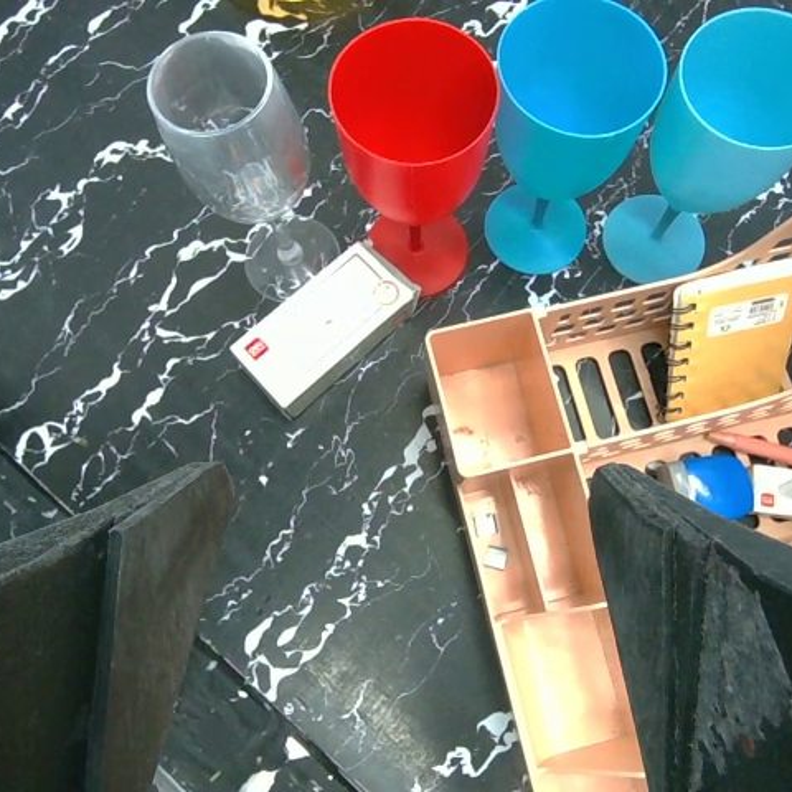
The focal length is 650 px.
**Question:** how far is the hand from the small white box at 347,309 at the finger tips
I need it in centimetres. No need to be exact. Answer in JSON.
**Answer:** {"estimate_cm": 29}

**Question:** With respect to the gripper, is the stem at 665,221 located on the left or on the right? Answer in JSON.
**Answer:** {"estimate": "right"}

**Question:** Measure how far the notebook is from the gripper's fingertips. I need it in centimetres. No need to be exact. Answer in JSON.
**Answer:** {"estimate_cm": 30}

**Question:** If we only count the gripper's forward direction, how far is the stem at 665,221 from the fingertips? I need it in centimetres. No need to be exact. Answer in JSON.
**Answer:** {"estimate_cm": 30}

